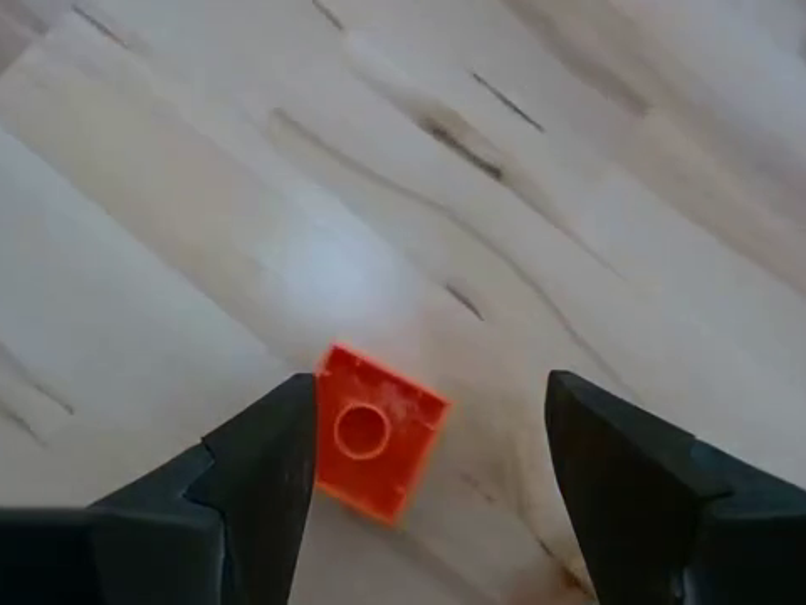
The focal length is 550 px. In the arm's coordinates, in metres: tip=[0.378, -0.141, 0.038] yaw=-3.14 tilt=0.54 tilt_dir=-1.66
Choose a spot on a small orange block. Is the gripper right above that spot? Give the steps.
Small orange block: pixel (383, 414)
Where the gripper would land: (419, 401)
Gap right in the image ≈ -0.008 m
Gap up in the image ≈ -0.003 m
Image right, in the arm's axes = (cos(yaw), sin(yaw)) = (cos(-3.14), sin(-3.14)) = (-1.000, -0.002)
Image up, in the arm's axes = (-sin(yaw), cos(yaw)) = (0.002, -1.000)
Move = gap right * image right + gap up * image up = -0.008 * (-1.000, -0.002) + (-0.003) * (0.002, -1.000) = (0.008, 0.003) m
Target = tip + move = (0.378, -0.141) + (0.008, 0.003) = (0.386, -0.138) m
Distance to move = sqrt(0.008^2 + 0.003^2) = 0.009 m
Lined up (within 0.02 m)? 0.009 < 0.02, so yes
